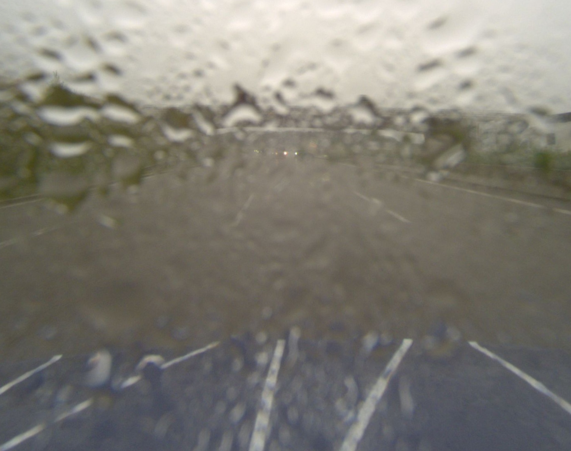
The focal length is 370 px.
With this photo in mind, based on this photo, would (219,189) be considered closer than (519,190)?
No

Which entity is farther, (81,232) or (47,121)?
(47,121)

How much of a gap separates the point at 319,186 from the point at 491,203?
7516 mm

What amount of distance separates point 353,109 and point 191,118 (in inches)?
1180

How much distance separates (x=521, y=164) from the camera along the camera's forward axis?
12.7 meters

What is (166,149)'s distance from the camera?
48.6 m

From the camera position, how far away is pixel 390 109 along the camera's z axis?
63.6 m

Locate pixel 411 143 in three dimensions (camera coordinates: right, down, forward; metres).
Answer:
(8.78, -5.76, 25.69)

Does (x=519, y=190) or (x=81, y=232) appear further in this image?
(x=519, y=190)

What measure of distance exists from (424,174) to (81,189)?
669 inches

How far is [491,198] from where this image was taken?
12.3 metres

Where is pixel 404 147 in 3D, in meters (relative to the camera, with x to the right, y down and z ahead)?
(8.54, -5.67, 26.45)

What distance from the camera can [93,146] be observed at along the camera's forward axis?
29945 mm

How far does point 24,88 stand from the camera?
32618mm

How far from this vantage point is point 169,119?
68136 mm

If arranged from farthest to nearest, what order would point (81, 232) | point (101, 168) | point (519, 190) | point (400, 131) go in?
1. point (400, 131)
2. point (101, 168)
3. point (519, 190)
4. point (81, 232)

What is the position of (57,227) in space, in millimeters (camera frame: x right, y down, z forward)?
(-5322, 25, 8820)

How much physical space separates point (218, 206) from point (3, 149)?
16.7 meters

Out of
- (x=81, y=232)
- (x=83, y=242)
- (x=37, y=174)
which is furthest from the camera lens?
(x=37, y=174)

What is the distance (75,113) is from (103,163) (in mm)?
6500

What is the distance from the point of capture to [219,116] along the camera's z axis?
67192mm

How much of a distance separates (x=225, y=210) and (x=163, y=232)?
2.81m

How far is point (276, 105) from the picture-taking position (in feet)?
212
